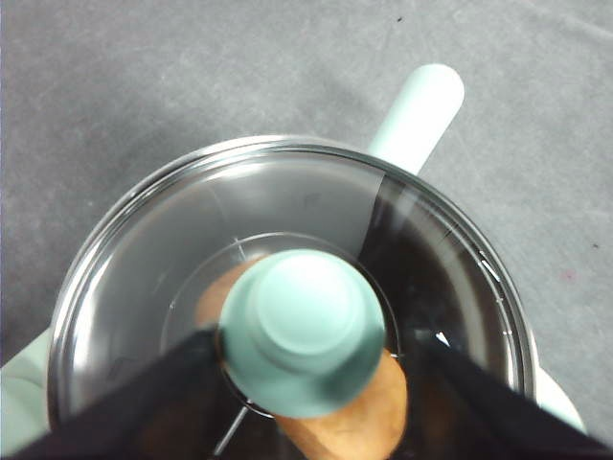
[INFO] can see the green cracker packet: NO.
